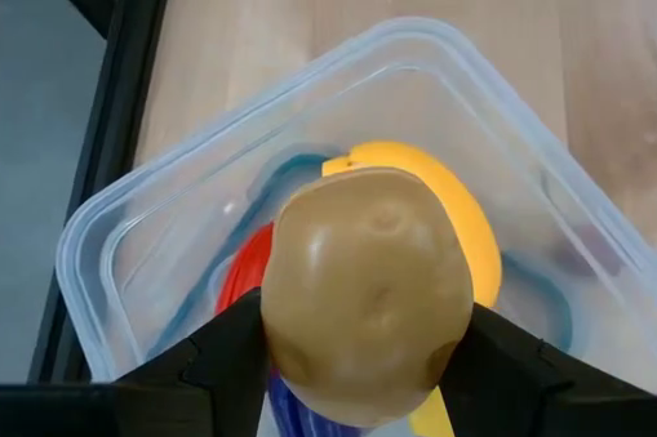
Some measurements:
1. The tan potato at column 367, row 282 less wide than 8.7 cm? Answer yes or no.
yes
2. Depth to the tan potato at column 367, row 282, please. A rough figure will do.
roughly 0.07 m
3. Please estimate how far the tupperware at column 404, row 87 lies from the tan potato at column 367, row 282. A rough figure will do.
roughly 0.19 m
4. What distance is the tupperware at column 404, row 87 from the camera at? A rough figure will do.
roughly 0.23 m
